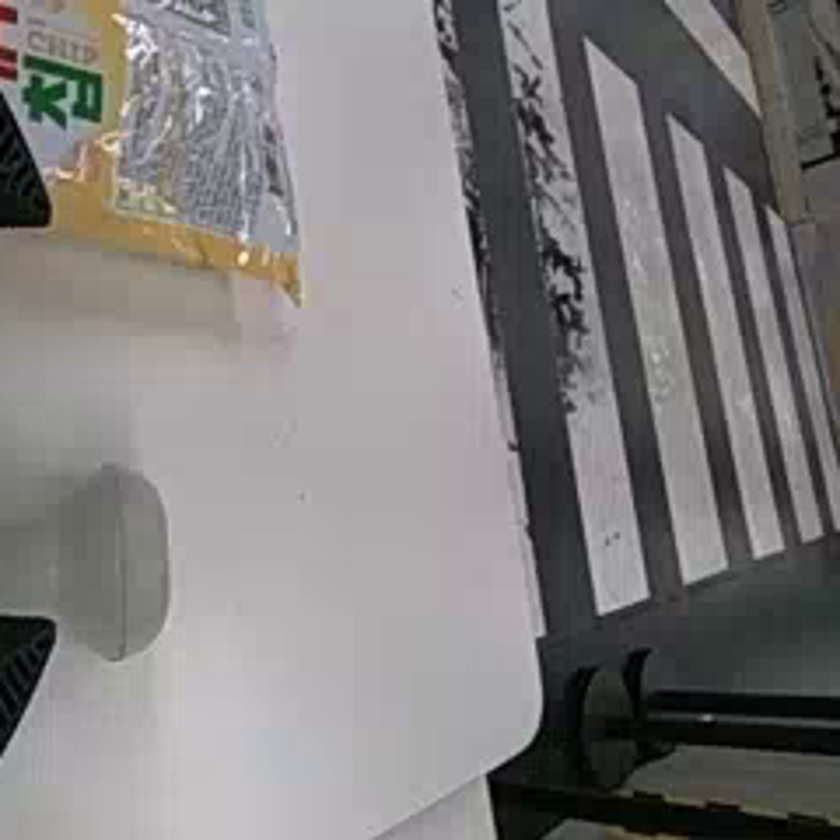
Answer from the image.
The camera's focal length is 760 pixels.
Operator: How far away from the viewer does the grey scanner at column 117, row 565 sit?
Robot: That's 24.8 cm.
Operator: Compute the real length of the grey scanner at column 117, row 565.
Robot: I'd guess 6.5 cm.
